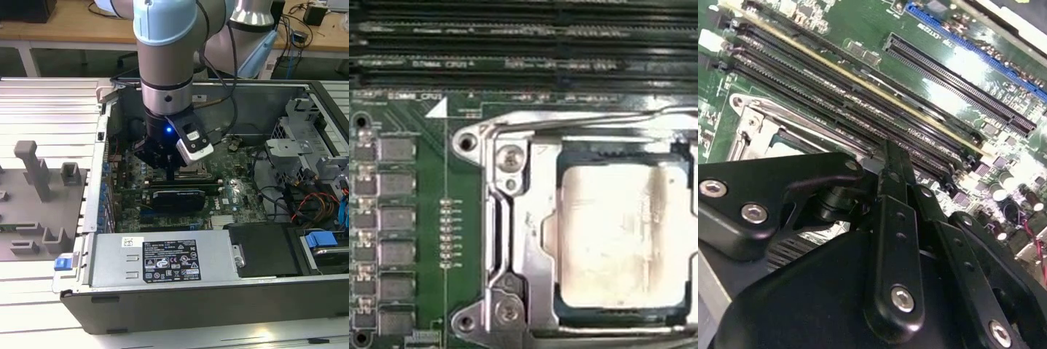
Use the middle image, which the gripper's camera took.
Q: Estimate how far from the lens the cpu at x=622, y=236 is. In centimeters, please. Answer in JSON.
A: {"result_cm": 17.6}
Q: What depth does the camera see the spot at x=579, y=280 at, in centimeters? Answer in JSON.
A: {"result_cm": 17.4}
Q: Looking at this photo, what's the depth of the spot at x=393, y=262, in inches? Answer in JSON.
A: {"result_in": 6.5}
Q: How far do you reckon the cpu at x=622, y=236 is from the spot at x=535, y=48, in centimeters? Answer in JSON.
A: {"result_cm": 6.4}
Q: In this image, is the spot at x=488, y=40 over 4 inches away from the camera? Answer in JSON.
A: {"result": true}
